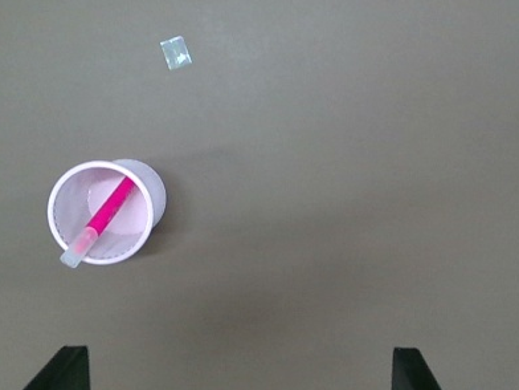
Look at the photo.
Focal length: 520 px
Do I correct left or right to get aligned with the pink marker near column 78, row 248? Left, that's it.
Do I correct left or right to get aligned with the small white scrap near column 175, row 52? Left, that's it.
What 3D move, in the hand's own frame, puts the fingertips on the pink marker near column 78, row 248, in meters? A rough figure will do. It's 0.16 meters left, 0.03 meters down and 0.27 meters forward.
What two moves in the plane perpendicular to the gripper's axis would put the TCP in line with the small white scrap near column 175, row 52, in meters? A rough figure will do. Go 0.09 meters left and 0.15 meters up.
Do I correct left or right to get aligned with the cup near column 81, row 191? Left, that's it.
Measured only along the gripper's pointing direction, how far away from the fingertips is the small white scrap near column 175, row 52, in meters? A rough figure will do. Close to 0.38 meters.
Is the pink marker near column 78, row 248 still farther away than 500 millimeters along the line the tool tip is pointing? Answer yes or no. no
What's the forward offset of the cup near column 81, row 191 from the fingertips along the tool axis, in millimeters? Roughly 330 millimeters.
